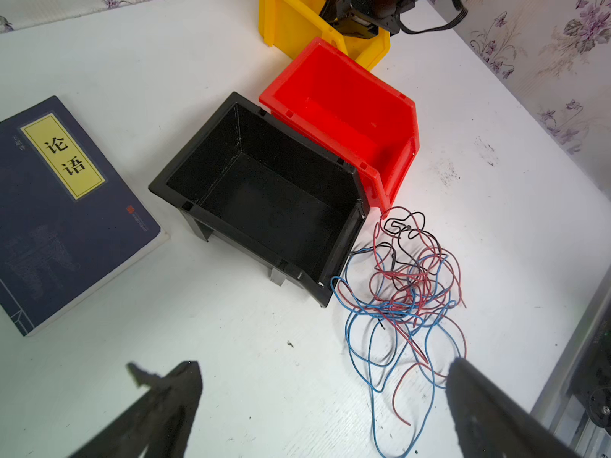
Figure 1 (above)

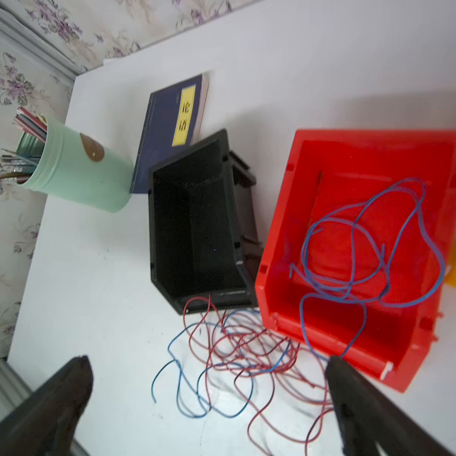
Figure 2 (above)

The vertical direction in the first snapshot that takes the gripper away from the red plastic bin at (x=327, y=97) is down.
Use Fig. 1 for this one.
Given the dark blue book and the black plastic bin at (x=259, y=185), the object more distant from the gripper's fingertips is the dark blue book.
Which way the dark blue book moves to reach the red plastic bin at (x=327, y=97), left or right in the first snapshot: right.
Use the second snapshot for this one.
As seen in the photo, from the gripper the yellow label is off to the left.
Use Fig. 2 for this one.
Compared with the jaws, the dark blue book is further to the left in the image.
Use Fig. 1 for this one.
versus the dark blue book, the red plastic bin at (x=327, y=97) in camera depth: farther
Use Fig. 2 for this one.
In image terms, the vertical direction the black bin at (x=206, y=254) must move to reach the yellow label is up.
